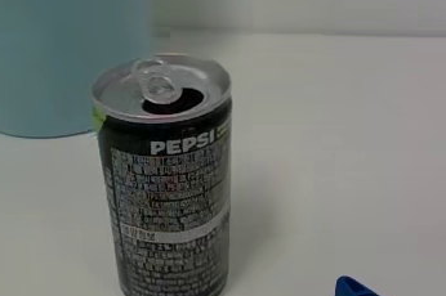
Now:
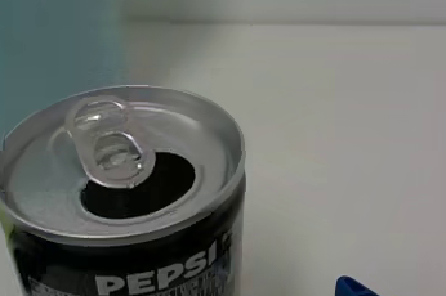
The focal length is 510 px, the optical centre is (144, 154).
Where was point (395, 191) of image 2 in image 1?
[354, 152]
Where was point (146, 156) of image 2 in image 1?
[177, 89]
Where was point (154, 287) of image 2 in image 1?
[180, 150]
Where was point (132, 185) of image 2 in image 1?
[169, 102]
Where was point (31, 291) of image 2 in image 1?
[111, 160]
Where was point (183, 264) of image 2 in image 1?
[196, 138]
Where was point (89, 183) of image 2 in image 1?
[145, 101]
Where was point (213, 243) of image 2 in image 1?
[212, 130]
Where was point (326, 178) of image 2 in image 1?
[304, 143]
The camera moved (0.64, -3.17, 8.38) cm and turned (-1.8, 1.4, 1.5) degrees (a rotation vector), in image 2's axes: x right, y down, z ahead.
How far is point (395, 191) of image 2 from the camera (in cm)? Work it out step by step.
Match in image 1: (354, 152)
Lens distortion: small
With the camera's turn undone = (354, 152) rotated by (1.8, -1.4, -1.5) degrees = (339, 131)
Shift in y = 131 - 191 = -60 px
Pixels from centre = 131 - 154 = -23 px
Depth = (focal length * move down - pixels from centre * move ahead) / shift = (510 * (-3.17) - (-23) * 8.38) / (-60) = (-1616.7 - (-192.74)) / (-60) = -1423.96 / (-60) = 23.7 cm
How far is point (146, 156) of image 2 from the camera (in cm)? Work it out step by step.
Match in image 1: (177, 89)
Lens distortion: small
With the camera's turn undone = (177, 89) rotated by (1.8, -1.4, -1.5) degrees = (163, 72)
Shift in y = 72 - 156 = -84 px
Pixels from centre = 72 - 154 = -82 px
Depth = (focal length * move down - pixels from centre * move ahead) / shift = (510 * (-3.17) - (-82) * 8.38) / (-84) = (-1616.7 - (-687.16)) / (-84) = -929.54 / (-84) = 11.1 cm
